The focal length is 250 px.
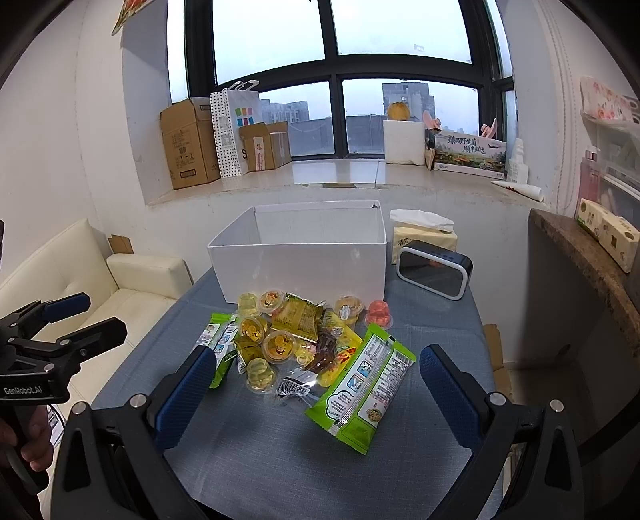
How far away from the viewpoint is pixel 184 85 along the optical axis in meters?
0.895

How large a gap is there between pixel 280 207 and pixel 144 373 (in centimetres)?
43.0

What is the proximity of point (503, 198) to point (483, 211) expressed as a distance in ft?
0.260

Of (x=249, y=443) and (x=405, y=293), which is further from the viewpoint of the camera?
(x=405, y=293)

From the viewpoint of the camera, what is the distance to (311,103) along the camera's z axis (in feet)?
3.172

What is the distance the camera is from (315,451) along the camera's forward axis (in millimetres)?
212

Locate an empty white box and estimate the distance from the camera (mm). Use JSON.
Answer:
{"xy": [300, 255], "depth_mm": 352}

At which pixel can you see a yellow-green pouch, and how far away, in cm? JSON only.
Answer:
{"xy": [298, 318], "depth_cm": 32.7}

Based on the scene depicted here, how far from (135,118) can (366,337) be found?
1.132 metres

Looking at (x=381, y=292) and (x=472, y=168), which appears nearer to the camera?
(x=381, y=292)

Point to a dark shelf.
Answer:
[591,265]

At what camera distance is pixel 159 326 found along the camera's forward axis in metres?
0.393

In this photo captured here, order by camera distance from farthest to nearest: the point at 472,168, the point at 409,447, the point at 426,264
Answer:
the point at 472,168 → the point at 426,264 → the point at 409,447

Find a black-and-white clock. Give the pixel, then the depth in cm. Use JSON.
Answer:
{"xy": [434, 270], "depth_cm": 38.5}

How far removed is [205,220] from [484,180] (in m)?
0.989

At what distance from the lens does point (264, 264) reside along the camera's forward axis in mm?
373

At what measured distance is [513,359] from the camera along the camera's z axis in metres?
0.763

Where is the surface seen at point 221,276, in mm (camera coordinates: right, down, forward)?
(-163, 0, 406)

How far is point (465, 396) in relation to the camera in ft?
0.215

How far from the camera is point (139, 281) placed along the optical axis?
958 millimetres

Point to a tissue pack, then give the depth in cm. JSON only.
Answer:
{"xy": [425, 231], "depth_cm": 44.0}

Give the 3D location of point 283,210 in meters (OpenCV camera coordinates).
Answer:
(-0.073, -0.148, 0.532)
